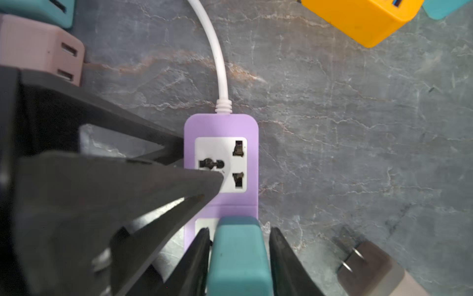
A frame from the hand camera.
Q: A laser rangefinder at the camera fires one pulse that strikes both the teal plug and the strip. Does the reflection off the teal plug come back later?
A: no
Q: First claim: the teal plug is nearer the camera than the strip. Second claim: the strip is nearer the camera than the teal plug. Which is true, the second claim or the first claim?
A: the first claim
